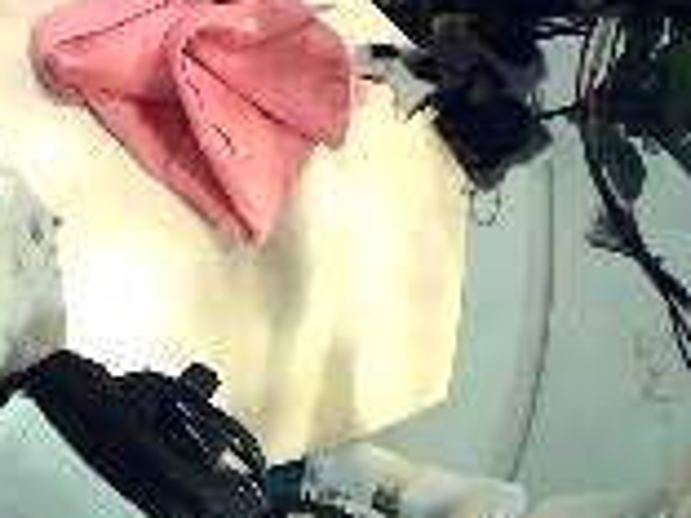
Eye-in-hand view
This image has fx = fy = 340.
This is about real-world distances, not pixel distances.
Q1. Checking: how far is the point at (529, 338) from the point at (183, 143)?
A1. 1224 mm

Q2. Which is at less depth: the point at (104, 316) or the point at (298, 320)?
A2. the point at (104, 316)

Q3. Distance of the point at (529, 338) from the lens?
A3. 1124 mm

Q4. What's the 3D distance the point at (46, 104) to the point at (254, 267)?
A4. 261 mm

Q5. Find the distance between the point at (254, 267) and the camera.
A5. 362 mm

Q6. the depth at the point at (183, 143)?
A6. 256 mm

